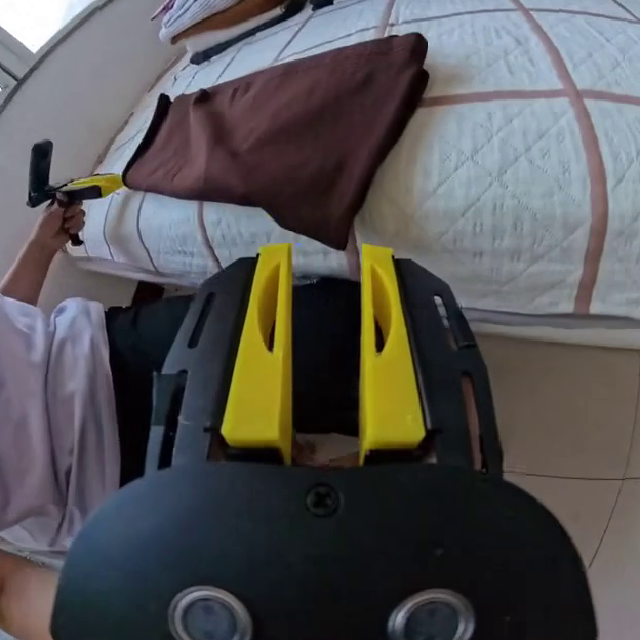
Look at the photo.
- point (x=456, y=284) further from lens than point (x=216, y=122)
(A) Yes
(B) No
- (B) No
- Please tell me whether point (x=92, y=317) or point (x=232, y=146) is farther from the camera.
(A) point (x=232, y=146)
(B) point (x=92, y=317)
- (B) point (x=92, y=317)
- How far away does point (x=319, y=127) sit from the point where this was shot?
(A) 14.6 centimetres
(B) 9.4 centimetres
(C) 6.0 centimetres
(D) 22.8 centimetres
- (D) 22.8 centimetres
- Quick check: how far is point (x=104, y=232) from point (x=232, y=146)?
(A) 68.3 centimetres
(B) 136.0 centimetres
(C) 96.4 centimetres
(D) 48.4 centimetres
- (D) 48.4 centimetres
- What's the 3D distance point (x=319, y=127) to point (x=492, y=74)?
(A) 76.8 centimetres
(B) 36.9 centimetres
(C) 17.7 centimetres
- (C) 17.7 centimetres
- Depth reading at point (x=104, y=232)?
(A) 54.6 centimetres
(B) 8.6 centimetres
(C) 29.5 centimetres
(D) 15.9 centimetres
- (A) 54.6 centimetres
